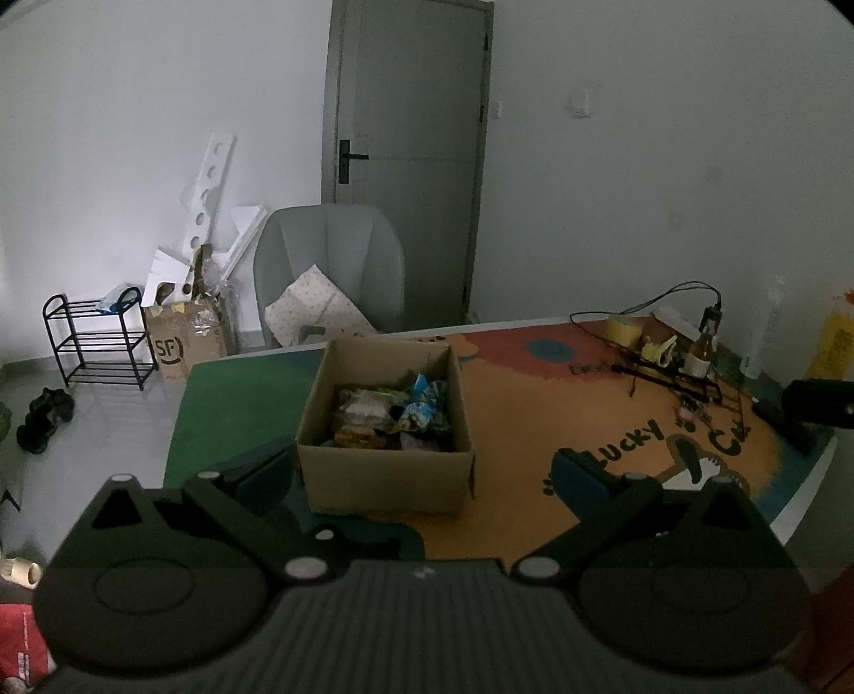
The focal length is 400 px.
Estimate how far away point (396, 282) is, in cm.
119.6
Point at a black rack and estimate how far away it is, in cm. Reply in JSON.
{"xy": [96, 342], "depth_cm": 171.0}
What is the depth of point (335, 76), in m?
1.561
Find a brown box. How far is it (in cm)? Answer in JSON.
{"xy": [385, 427], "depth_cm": 42.2}
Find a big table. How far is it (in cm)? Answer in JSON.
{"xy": [534, 417], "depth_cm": 53.8}
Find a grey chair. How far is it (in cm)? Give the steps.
Position in the image: (331, 257)
Edge pixels: (253, 281), (405, 261)
Size in pixels = √((405 − 253)² + (281 − 261)²) = 153 px
Real size ≈ 46.0 cm
Distance = focal length × real size ÷ size in pixels = 400 × 46.0 ÷ 153 = 120.3 cm
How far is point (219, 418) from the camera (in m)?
0.488
